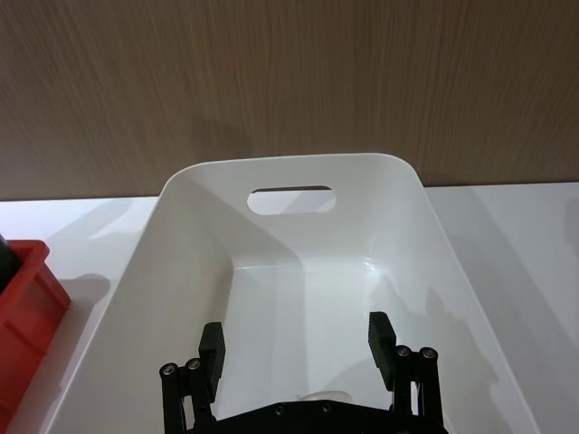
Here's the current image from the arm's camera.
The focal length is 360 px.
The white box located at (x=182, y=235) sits 295 mm from the camera.
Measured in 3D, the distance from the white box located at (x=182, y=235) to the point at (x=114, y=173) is 221 mm.
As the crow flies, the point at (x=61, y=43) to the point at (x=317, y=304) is 355 mm.
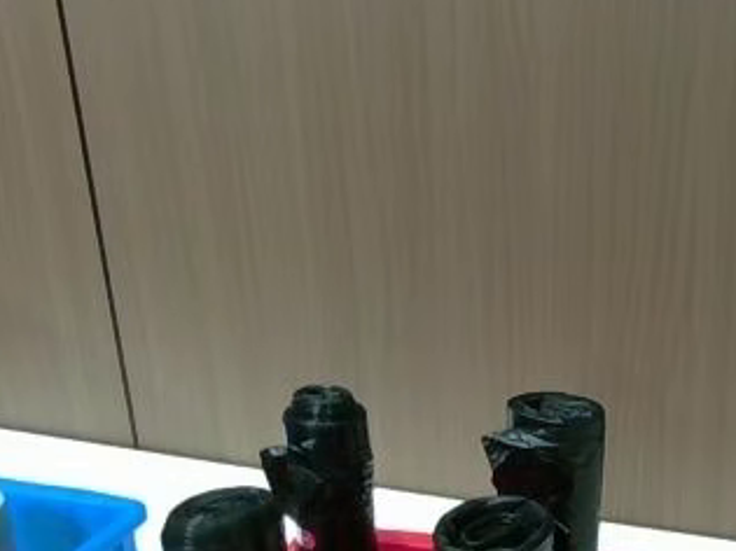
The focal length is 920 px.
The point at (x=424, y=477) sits 673 mm from the camera.
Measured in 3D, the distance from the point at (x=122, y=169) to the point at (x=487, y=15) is 296 mm.
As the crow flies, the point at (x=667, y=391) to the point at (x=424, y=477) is 196 mm.
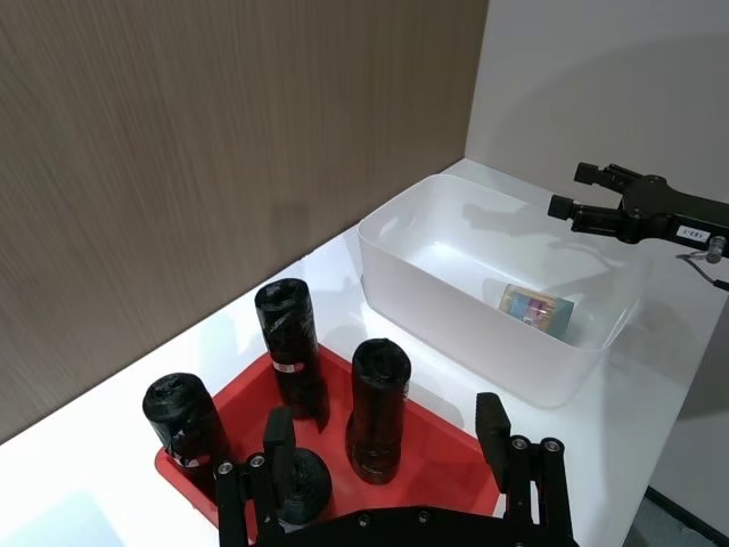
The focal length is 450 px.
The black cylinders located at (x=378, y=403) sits 324 mm from the camera.
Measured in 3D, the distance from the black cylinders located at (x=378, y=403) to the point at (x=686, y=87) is 621 mm.
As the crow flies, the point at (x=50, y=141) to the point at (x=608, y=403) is 589 mm.
